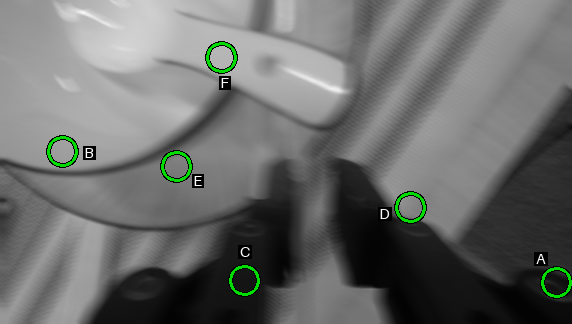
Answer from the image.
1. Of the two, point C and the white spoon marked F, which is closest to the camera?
point C
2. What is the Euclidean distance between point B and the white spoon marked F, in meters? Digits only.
0.065
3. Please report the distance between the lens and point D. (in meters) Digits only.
0.157
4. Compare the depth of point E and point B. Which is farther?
point E
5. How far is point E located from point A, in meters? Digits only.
0.144
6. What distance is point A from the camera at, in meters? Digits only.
0.056
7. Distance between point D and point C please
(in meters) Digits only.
0.127
